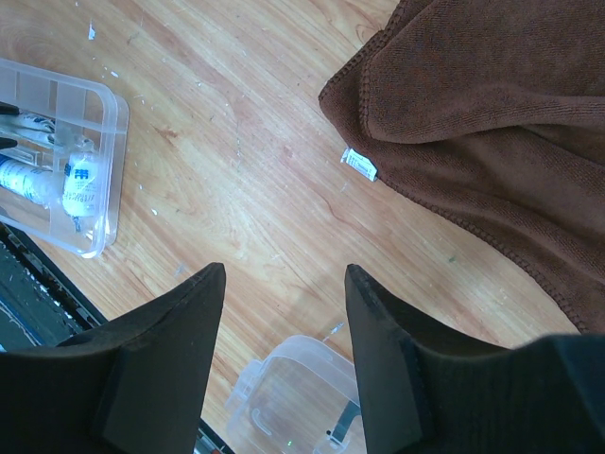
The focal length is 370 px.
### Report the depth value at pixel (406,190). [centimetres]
Approximately 25.1 cm.

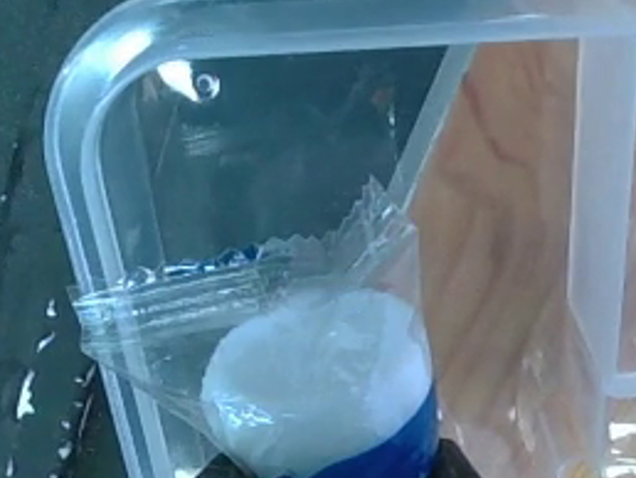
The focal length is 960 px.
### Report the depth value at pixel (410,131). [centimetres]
Approximately 14.7 cm.

